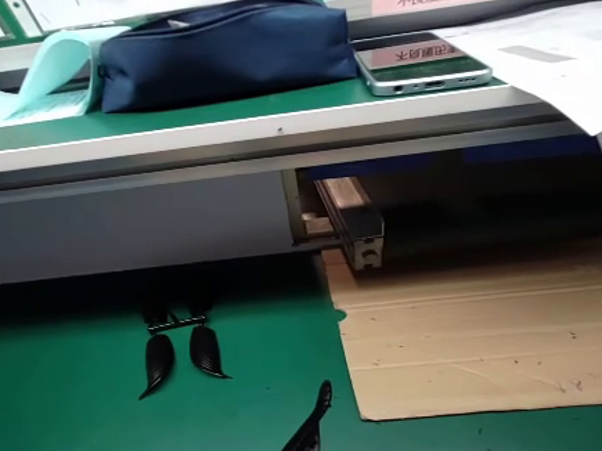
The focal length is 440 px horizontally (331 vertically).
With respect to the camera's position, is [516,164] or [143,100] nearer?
[143,100]

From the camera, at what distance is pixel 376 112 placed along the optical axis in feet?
1.000

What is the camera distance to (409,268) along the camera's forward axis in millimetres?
665

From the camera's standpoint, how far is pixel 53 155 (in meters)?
0.310

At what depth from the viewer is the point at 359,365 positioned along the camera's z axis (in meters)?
0.520

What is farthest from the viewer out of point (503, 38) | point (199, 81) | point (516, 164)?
point (516, 164)

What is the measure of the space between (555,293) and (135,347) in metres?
0.577

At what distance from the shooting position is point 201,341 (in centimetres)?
57.9

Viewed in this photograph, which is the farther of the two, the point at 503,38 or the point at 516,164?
the point at 516,164

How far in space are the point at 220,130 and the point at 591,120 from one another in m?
0.223

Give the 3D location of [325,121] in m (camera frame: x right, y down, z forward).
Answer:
(0.016, -0.094, 0.305)

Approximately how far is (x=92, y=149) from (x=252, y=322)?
39.7cm

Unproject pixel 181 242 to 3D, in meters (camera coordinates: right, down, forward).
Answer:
(-0.196, 0.038, 0.702)

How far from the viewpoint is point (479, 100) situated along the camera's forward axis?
30.3 cm

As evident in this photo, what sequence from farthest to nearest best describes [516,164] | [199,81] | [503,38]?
[516,164]
[503,38]
[199,81]

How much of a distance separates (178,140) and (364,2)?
257mm

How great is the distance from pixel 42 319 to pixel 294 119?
0.615 meters

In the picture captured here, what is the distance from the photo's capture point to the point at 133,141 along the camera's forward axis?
1.015 feet

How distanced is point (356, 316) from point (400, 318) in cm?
5.7

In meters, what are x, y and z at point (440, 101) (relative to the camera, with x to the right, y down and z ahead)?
(0.092, -0.109, 0.303)

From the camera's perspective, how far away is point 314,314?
60.5 cm

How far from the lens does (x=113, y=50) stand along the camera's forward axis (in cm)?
30.1
